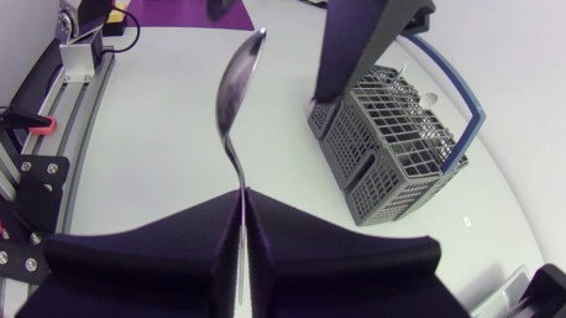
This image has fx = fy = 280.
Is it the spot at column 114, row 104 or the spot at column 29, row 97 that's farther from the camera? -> spot at column 29, row 97
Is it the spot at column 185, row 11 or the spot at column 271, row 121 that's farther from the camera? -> spot at column 185, row 11
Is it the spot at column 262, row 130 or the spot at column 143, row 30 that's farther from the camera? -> spot at column 143, row 30
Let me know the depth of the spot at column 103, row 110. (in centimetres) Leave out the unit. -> 37.6
